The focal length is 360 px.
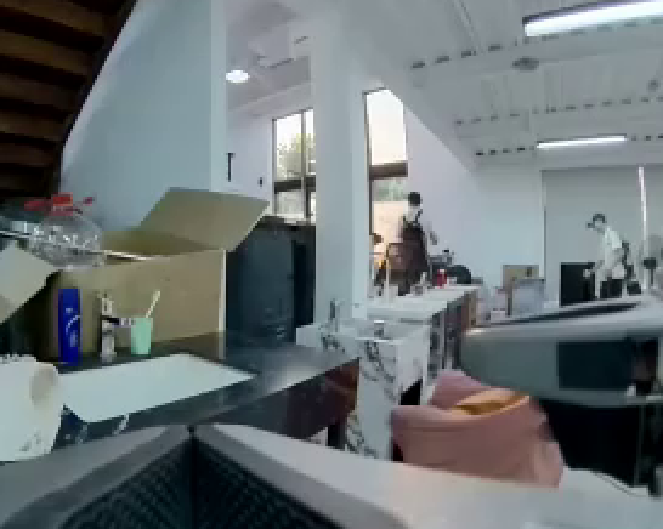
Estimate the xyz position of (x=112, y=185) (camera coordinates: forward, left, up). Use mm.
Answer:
(1761, 1194, 448)

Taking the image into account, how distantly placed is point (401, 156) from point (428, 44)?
9.106ft

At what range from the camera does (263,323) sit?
1775 millimetres

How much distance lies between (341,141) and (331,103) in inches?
9.74

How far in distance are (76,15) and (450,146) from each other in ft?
14.864

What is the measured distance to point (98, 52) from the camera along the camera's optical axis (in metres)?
1.576

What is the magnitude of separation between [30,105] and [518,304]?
645.1 centimetres

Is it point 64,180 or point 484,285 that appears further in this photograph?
point 484,285

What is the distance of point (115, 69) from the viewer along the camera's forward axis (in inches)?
68.44

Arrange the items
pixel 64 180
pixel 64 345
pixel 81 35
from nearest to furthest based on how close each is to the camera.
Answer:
pixel 64 345, pixel 81 35, pixel 64 180

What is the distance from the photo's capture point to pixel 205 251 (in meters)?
1.078

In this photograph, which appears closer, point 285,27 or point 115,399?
point 115,399

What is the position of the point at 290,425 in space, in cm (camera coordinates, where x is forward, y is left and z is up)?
(75.7, 7.1, -34.0)

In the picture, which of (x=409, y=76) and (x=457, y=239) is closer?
(x=409, y=76)

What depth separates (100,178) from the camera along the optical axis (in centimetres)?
182.3

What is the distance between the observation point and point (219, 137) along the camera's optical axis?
1458 mm

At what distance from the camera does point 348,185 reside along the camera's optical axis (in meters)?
2.049

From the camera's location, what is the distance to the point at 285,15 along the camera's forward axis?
3509mm

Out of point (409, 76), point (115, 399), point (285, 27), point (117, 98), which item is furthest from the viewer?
point (285, 27)

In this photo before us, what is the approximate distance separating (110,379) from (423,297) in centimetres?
286.2

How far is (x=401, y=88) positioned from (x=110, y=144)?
260.1 centimetres

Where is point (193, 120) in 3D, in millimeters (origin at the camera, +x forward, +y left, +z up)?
(1453, 571, 642)

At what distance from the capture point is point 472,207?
6079 millimetres
